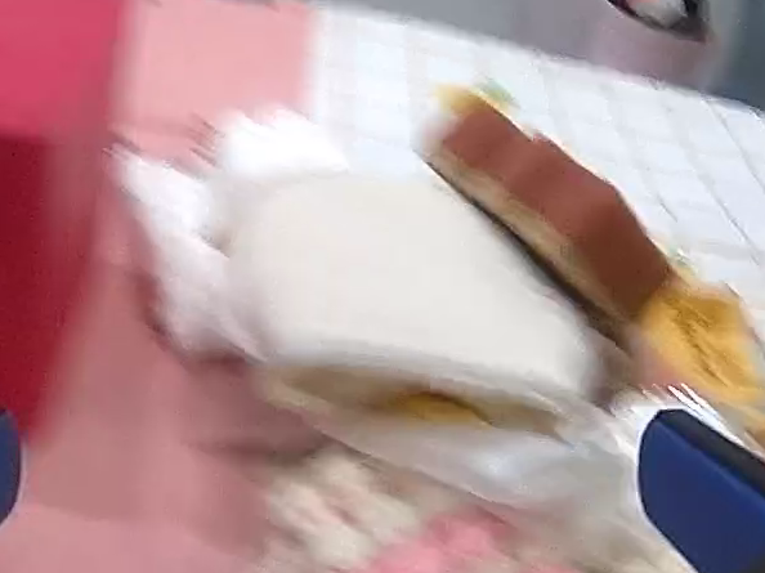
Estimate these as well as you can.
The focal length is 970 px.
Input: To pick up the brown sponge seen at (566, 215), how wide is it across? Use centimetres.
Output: 3.5
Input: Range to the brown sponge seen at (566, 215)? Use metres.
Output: 0.328
